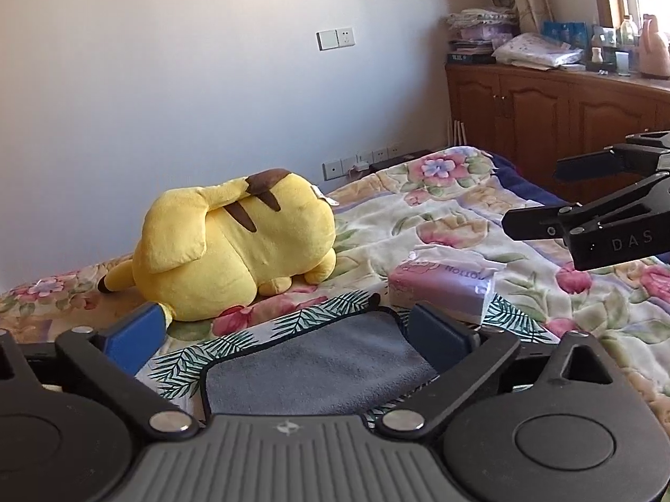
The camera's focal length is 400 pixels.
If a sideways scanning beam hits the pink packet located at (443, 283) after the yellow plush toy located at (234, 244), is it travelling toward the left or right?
Right.
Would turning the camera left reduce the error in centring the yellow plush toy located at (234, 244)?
Yes.
